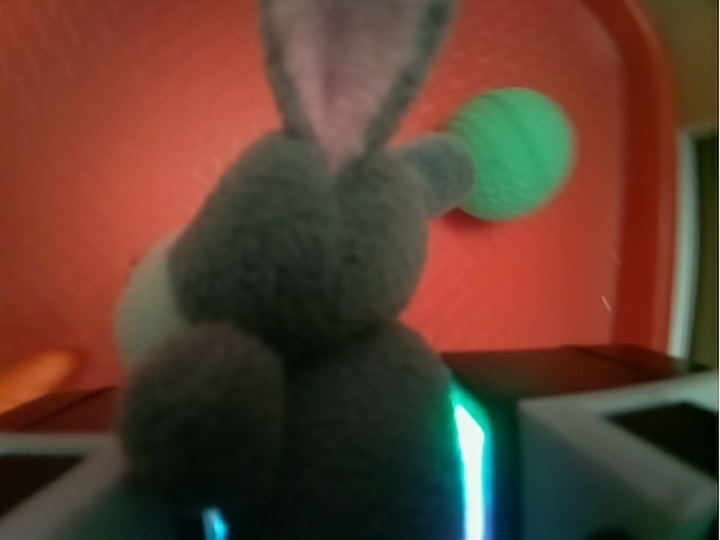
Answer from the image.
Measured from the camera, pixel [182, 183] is 12 cm away.
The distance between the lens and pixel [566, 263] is 15 cm.
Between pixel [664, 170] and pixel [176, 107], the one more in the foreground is pixel [176, 107].
